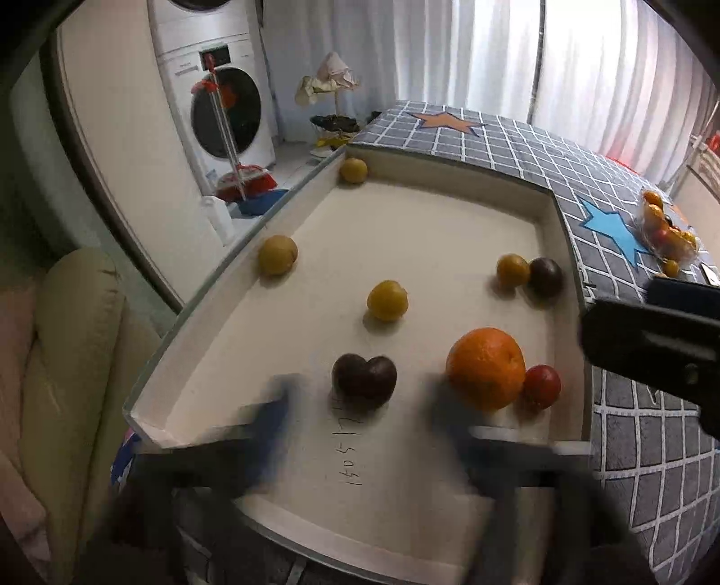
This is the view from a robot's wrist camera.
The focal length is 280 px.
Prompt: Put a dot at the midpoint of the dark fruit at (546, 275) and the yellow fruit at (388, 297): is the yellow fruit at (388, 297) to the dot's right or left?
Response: Left

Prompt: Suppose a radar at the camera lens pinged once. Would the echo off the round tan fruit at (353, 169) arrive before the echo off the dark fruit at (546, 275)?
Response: No

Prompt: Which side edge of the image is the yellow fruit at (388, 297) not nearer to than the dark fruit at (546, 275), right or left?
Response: Right

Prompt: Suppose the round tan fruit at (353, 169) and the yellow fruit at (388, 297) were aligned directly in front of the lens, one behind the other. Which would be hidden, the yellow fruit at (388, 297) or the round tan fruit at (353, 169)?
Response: The round tan fruit

